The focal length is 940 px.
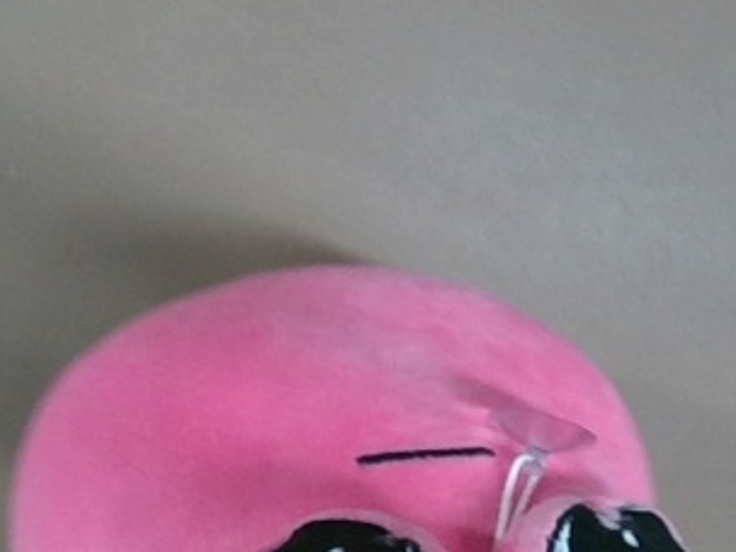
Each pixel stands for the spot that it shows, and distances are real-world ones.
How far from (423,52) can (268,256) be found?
11.3 cm

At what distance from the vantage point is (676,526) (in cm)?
44.2

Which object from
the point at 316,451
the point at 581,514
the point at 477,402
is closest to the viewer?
the point at 581,514

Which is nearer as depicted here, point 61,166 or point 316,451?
point 316,451

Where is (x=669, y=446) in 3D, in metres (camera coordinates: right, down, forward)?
(0.144, 0.081, 0.437)

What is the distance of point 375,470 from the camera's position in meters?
0.280

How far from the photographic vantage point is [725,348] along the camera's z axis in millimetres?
432

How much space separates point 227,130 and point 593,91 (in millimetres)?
163

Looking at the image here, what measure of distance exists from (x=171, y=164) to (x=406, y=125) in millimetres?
106

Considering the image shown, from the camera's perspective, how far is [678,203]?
42.5cm

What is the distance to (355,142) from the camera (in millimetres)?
424

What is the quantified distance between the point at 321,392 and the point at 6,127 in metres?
0.209

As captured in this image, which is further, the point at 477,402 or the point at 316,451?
the point at 477,402

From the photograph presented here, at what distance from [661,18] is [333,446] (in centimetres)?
25.1

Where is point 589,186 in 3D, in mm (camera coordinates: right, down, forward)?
(100, -40, 425)

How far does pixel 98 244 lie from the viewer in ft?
1.414

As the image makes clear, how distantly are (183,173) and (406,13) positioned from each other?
0.121 metres

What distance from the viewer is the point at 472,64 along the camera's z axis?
1.378 feet

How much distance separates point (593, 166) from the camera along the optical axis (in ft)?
1.391

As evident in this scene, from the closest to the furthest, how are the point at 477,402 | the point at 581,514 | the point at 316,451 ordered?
the point at 581,514, the point at 316,451, the point at 477,402

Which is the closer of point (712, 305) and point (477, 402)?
point (477, 402)

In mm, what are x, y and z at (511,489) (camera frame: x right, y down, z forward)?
(38, 57, 244)

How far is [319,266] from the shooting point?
1.399ft
